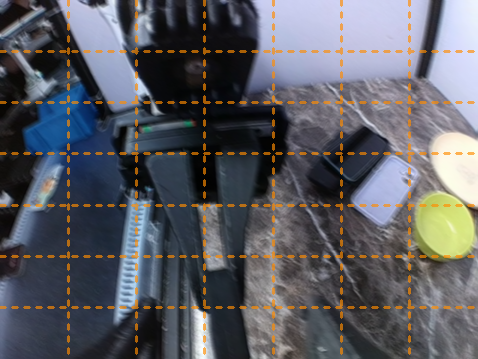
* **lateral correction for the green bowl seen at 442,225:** Right.
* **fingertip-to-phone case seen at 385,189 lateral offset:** Right by 26.6 cm.
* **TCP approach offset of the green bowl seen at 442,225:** 19.5 cm.
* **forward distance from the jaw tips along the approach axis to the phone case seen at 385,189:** 28.8 cm.
